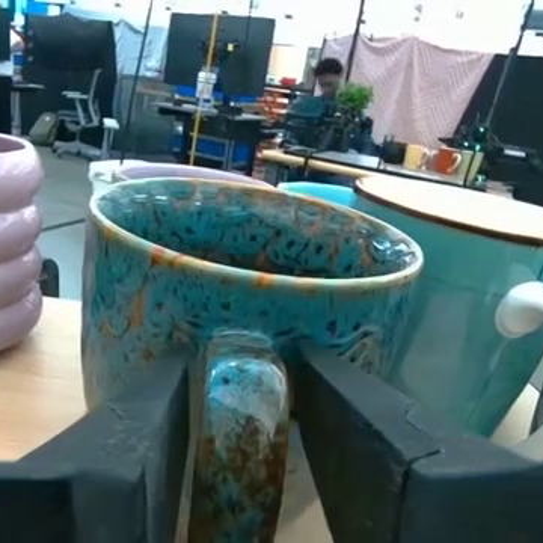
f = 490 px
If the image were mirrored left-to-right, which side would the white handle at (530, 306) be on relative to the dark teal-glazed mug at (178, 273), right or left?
Left.
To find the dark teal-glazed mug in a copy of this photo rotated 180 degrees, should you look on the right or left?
Right.
